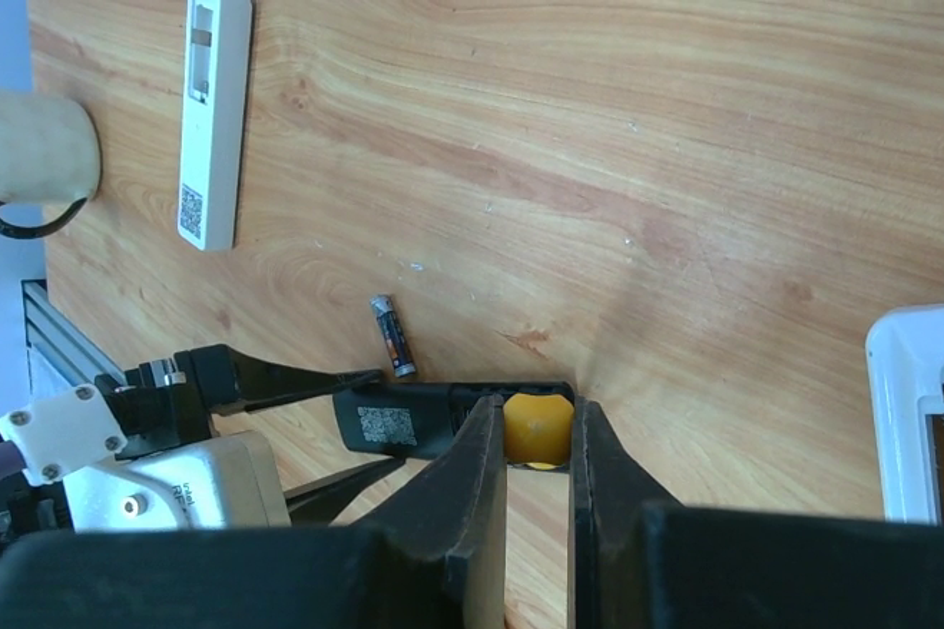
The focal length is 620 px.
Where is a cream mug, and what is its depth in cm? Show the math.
Location: (16, 139)
Edge pixels: (2, 234), (22, 94)
Span in pixels = sqrt((22 - 2)^2 + (234 - 94)^2) = 141 px
Real span ≈ 10.9 cm
Depth = focal length * real span / span in pixels = 620 * 10.9 / 141 = 47.9 cm
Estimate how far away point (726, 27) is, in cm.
19.6
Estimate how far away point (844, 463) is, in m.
0.197
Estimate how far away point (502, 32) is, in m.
0.248
